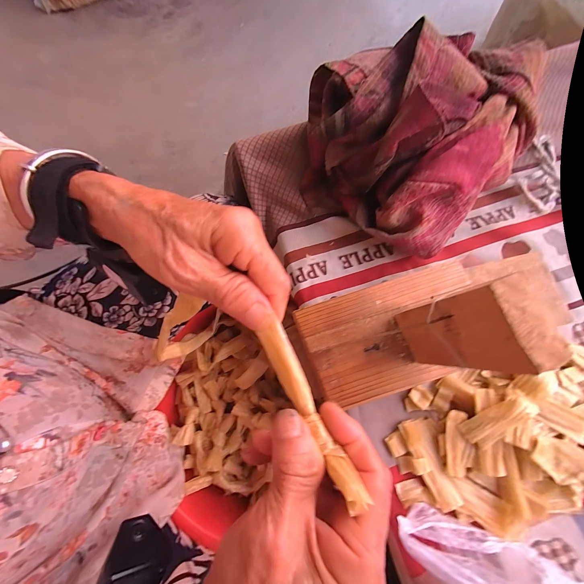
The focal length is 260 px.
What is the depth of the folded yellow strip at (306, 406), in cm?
13.9
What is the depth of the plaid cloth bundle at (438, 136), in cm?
24.5
